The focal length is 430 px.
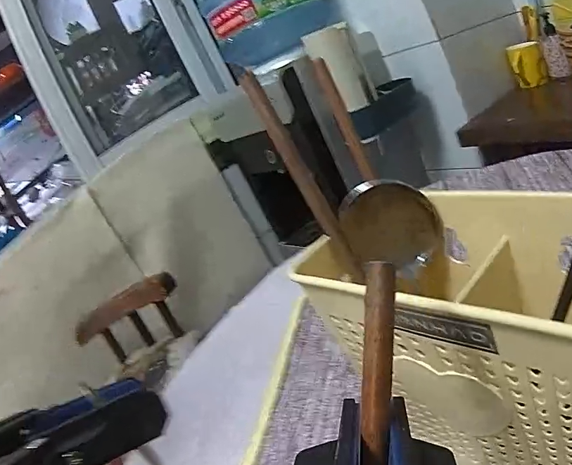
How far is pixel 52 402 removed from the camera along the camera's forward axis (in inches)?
32.52

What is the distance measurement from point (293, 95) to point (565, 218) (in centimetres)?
69.6

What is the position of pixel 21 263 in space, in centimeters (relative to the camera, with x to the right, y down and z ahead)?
(-58.6, 4.1, 82.2)

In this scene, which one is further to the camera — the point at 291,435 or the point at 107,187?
the point at 107,187

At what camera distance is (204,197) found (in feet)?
3.464

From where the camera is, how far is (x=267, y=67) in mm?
867

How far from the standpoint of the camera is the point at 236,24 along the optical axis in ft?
2.704

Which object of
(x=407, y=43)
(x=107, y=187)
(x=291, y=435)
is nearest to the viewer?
(x=291, y=435)

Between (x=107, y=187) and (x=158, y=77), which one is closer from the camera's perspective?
(x=107, y=187)

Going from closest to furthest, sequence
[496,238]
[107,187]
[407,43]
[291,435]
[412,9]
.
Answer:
1. [496,238]
2. [291,435]
3. [412,9]
4. [407,43]
5. [107,187]

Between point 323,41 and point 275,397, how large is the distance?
0.606m

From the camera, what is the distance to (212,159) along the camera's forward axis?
3.494ft

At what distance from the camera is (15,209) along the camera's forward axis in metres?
0.931

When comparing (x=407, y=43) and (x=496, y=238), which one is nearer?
(x=496, y=238)

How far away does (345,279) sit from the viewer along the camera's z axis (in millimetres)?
200

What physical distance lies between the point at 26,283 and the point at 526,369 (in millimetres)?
968

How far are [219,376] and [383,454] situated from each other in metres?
0.361

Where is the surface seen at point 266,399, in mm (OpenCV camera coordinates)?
(-21, 144, 361)

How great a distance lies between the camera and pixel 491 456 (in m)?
0.159

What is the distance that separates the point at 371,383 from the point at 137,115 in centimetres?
106.9

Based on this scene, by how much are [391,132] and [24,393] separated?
39.36 inches

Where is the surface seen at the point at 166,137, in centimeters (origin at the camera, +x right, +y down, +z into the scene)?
(-29.2, -23.2, 100.3)

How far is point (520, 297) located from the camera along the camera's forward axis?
0.171 metres
